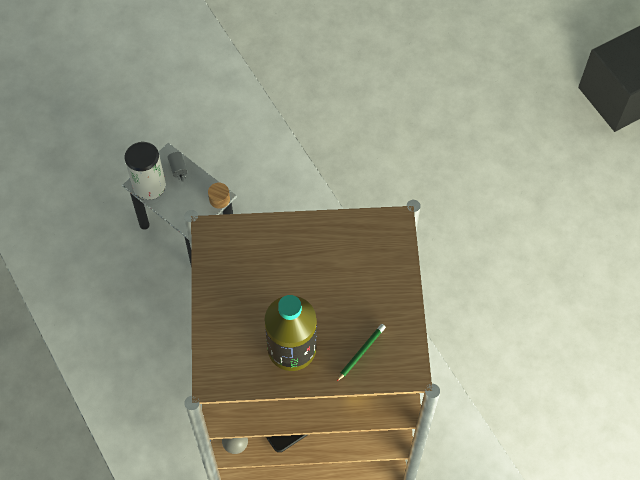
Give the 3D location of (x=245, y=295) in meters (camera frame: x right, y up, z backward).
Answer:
(-0.108, -0.081, -1.681)

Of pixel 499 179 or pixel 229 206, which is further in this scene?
pixel 499 179

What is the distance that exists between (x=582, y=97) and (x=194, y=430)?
236.7cm

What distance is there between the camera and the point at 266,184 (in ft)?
8.297

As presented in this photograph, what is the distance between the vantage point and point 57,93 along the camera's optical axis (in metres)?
2.635

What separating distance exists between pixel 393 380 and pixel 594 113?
7.428 feet

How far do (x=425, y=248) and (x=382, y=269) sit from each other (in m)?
1.765

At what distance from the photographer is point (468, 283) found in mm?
3399

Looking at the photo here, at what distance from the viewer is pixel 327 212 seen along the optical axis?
1743mm

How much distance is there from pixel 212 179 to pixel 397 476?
0.705 meters

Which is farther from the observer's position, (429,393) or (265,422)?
(265,422)

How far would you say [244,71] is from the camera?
2.663m

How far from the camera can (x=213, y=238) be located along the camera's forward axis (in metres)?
1.722

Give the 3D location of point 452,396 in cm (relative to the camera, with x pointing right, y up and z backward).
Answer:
(26.4, -31.2, -231.1)

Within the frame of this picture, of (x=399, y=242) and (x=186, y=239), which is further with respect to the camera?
(x=186, y=239)

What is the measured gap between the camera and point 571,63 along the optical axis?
3.754 metres

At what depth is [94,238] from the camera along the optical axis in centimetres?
246.8

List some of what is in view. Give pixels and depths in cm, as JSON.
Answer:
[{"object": "pen", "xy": [361, 351], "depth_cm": 163.3}, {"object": "bottle", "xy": [291, 332], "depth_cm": 152.7}]
